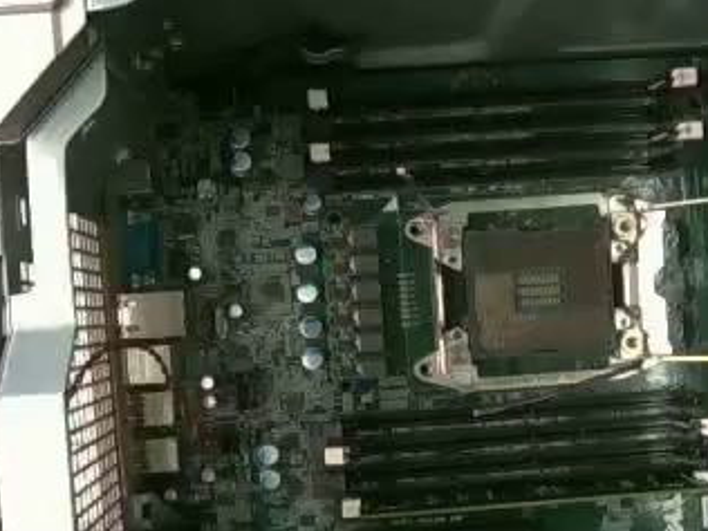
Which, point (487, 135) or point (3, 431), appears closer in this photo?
point (3, 431)

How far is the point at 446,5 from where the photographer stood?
284mm

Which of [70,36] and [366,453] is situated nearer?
[70,36]

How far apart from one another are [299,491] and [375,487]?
3.1cm

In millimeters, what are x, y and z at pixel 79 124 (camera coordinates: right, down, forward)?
(-67, -34, 218)

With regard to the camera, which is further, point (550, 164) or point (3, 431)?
point (550, 164)

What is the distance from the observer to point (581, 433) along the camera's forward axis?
35.0 cm

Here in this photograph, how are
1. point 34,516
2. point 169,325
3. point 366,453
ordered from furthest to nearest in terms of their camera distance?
point 366,453 → point 169,325 → point 34,516

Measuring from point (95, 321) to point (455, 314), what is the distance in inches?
5.48

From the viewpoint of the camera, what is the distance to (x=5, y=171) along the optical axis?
0.216 m

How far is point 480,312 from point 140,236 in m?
0.136

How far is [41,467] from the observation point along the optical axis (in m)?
0.197

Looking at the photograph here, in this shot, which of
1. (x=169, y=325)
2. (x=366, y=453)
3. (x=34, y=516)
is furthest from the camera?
(x=366, y=453)

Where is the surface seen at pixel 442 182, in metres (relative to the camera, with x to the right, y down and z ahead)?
(0.035, -0.032, 0.355)

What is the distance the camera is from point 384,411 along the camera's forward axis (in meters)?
0.348

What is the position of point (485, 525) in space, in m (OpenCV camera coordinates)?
(0.053, 0.104, 0.348)

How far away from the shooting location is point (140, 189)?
13.02 inches

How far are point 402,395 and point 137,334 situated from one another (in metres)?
0.106

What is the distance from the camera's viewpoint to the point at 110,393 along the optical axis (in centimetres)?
30.5

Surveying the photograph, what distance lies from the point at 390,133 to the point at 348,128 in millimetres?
17

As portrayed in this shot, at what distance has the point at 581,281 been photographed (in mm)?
353

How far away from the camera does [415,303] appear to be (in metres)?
0.352

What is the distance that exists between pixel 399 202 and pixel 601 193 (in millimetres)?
81
